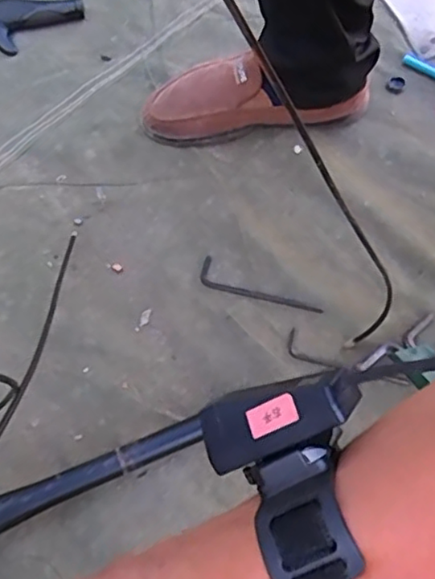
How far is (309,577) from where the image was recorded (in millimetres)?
246

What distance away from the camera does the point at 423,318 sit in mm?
601

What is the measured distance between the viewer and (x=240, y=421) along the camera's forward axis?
286 mm

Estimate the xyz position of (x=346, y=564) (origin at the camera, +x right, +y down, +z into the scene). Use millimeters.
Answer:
(47, 99, 243)

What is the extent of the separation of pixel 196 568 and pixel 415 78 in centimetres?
64.7

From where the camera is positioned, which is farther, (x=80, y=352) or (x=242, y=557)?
(x=80, y=352)

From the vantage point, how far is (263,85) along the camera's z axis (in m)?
0.628

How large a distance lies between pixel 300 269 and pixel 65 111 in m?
0.333

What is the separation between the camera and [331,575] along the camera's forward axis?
244 millimetres

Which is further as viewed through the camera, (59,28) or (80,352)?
(59,28)

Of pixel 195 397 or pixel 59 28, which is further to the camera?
pixel 59 28

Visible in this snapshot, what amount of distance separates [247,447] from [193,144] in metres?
0.468

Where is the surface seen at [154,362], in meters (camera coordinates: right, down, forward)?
(-0.060, 0.065, 0.593)

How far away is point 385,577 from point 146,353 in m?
0.380

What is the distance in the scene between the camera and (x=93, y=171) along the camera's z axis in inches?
26.70

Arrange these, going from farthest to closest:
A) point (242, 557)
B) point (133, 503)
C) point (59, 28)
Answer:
point (59, 28) > point (133, 503) > point (242, 557)

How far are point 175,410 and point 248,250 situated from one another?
174mm

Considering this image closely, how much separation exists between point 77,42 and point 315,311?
0.457 m

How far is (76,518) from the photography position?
0.540m

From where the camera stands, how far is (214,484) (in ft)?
1.807

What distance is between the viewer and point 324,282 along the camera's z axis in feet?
2.024

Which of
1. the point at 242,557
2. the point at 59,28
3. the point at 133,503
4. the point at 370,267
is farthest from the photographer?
the point at 59,28

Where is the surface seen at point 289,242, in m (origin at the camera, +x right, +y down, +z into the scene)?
(0.074, -0.052, 0.638)
